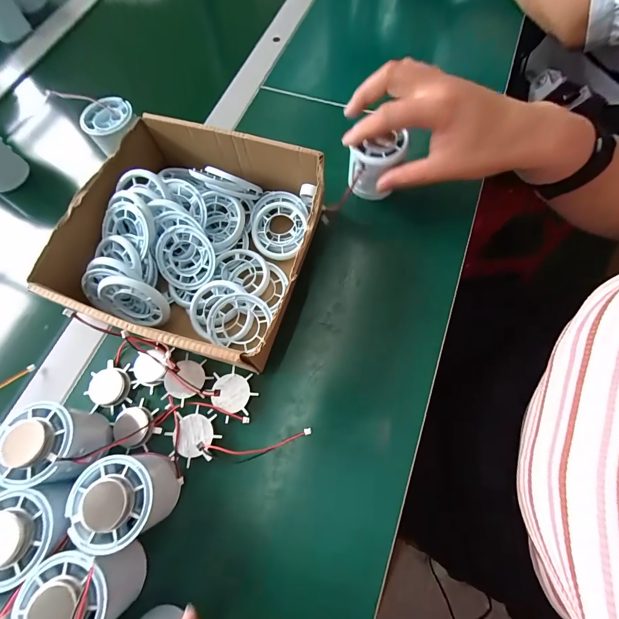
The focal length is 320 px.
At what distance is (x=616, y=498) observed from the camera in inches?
6.35

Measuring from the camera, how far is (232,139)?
290mm

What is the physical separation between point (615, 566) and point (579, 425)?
0.233ft

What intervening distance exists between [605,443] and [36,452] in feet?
1.163

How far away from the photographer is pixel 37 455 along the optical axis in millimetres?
213

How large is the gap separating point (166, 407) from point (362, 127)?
0.296 m

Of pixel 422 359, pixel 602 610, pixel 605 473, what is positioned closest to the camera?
pixel 602 610

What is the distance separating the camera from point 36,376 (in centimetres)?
29.1

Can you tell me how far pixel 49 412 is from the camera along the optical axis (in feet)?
0.747

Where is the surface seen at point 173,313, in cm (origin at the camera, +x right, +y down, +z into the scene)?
(-13.1, 0.4, 30.2)

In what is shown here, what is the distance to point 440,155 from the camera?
10.30 inches

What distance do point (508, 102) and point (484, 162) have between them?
4.8 cm

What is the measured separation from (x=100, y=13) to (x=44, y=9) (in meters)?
0.249

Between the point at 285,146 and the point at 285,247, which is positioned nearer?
the point at 285,146

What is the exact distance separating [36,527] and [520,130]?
441 millimetres

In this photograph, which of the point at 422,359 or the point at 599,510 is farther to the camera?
the point at 422,359

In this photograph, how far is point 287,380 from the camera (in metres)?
0.281

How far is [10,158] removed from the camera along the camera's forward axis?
374 mm

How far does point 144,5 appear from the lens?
0.697 meters

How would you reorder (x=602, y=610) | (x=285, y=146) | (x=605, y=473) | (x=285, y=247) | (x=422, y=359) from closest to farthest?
1. (x=602, y=610)
2. (x=605, y=473)
3. (x=285, y=146)
4. (x=285, y=247)
5. (x=422, y=359)

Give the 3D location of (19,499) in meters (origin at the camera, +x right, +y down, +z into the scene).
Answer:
(-0.191, 0.125, 0.208)

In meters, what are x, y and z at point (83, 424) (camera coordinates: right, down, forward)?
(-0.179, 0.091, 0.249)

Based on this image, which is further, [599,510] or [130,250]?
[130,250]
